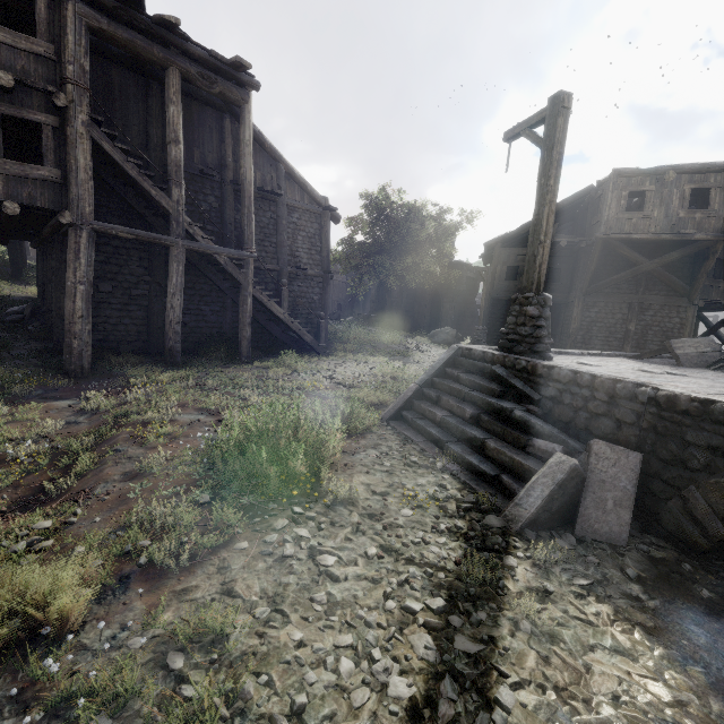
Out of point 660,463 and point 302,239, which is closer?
point 660,463

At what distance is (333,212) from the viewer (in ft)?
57.0

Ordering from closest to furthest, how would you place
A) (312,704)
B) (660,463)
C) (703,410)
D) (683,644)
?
(312,704) → (683,644) → (703,410) → (660,463)

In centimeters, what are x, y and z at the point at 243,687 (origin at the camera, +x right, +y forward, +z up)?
(-68, 210, -188)

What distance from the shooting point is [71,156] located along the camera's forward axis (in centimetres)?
904

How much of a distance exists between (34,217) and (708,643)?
15.0 meters

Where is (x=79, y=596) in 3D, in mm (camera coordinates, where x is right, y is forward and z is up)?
(-1888, 2422, -1570)

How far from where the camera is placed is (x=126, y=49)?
960cm

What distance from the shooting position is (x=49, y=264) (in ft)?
40.9

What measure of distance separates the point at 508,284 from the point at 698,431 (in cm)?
2123

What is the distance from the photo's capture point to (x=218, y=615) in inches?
95.9

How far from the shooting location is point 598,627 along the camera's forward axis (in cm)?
275

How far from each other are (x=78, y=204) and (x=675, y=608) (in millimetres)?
13087

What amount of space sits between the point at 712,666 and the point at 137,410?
321 inches

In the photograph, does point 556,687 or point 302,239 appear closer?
point 556,687

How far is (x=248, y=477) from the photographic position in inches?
178

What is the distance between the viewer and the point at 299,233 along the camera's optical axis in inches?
639

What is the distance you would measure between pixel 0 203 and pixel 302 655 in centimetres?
1151

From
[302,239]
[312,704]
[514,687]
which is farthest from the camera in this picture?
[302,239]

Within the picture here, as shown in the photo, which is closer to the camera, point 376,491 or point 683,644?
point 683,644

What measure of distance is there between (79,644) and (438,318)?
3712cm

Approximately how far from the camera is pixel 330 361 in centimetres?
1465

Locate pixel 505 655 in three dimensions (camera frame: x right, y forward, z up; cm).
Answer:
(97, 246, -199)
